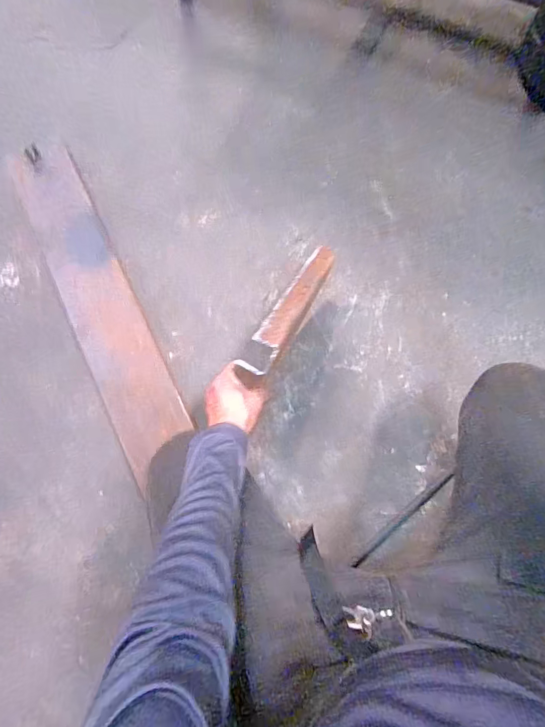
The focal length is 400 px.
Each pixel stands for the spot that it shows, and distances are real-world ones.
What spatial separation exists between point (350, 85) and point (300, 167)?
275 millimetres

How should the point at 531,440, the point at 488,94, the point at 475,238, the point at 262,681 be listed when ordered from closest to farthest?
1. the point at 262,681
2. the point at 531,440
3. the point at 475,238
4. the point at 488,94

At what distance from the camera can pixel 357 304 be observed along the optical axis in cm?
84.0

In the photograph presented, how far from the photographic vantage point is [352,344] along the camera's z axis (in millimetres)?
816

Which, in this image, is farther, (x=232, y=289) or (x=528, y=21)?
(x=528, y=21)

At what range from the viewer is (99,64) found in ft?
3.307

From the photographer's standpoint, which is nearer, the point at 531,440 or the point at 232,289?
the point at 531,440

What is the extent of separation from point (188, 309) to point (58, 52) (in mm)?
784

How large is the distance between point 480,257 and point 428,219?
5.62 inches

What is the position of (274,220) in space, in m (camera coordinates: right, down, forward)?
(0.005, -0.313, 0.879)

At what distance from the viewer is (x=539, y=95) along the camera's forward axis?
0.968m

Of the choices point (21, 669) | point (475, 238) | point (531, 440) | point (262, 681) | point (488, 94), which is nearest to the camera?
point (262, 681)

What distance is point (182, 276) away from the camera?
84.0 centimetres

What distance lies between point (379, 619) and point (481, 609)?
0.360ft

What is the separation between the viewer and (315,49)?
1.010 meters

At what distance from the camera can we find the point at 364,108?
0.969 m

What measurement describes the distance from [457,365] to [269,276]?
16.60 inches

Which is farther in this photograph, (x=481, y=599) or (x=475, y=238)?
(x=475, y=238)

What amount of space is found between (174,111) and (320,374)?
76.7 cm

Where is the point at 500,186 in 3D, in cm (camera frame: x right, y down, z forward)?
(52.2, -40.5, 91.7)

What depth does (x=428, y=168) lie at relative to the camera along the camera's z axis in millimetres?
935

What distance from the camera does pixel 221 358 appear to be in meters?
0.805

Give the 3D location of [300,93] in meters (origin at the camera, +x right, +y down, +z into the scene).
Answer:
(0.070, -0.662, 0.981)
